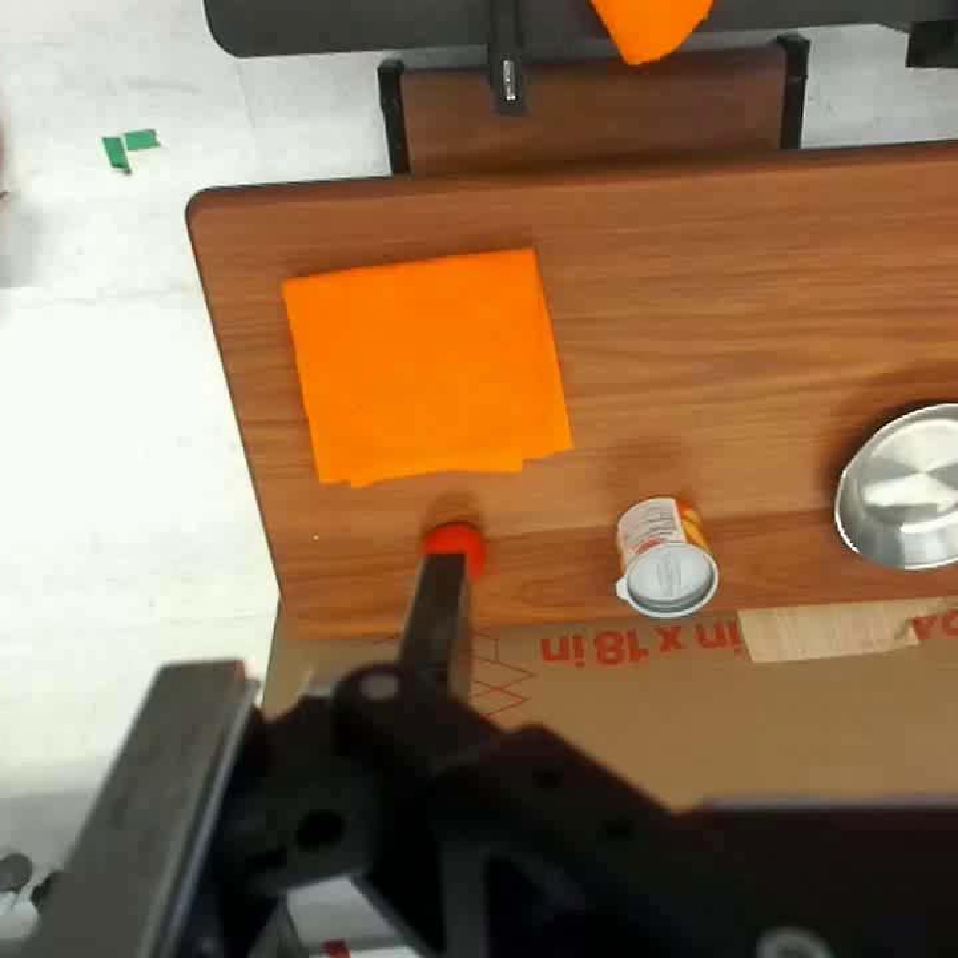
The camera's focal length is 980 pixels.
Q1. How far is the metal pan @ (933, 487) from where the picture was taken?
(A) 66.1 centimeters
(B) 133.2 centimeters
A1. (A) 66.1 centimeters

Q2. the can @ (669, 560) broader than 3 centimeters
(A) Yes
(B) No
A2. (A) Yes

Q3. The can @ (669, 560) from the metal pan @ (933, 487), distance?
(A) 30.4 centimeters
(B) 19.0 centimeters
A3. (B) 19.0 centimeters

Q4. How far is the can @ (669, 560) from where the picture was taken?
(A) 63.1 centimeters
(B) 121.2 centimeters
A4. (A) 63.1 centimeters

